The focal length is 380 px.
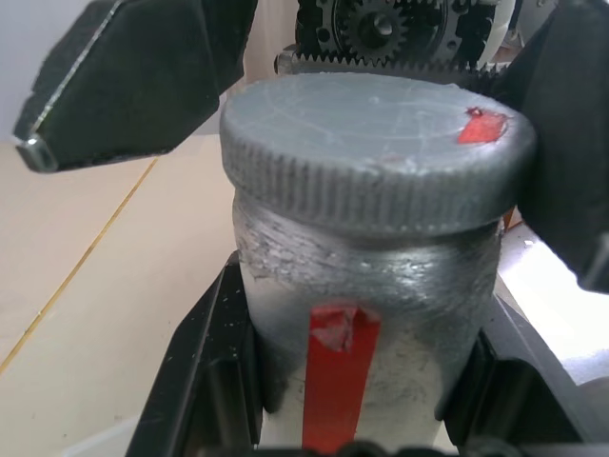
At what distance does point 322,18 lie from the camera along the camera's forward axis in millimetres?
96

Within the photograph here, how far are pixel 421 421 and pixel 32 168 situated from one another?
0.079 metres

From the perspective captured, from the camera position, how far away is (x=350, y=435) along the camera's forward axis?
0.215ft

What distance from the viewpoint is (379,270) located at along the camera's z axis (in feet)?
0.170

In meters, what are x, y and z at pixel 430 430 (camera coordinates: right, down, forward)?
(0.023, 0.038, 0.069)

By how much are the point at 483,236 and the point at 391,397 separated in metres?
0.030

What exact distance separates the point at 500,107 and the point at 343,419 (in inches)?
2.30

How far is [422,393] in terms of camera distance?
0.062 m

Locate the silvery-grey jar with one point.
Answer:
[380,333]

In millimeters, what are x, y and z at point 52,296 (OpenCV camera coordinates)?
(-228, 59, 331)

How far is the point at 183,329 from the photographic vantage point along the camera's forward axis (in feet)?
0.208

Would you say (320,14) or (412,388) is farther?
(320,14)

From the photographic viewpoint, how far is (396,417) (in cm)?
6.3

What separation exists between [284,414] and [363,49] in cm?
8.8

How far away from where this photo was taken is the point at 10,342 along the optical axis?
290 mm

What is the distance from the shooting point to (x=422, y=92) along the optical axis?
64 millimetres

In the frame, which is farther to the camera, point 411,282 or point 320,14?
point 320,14
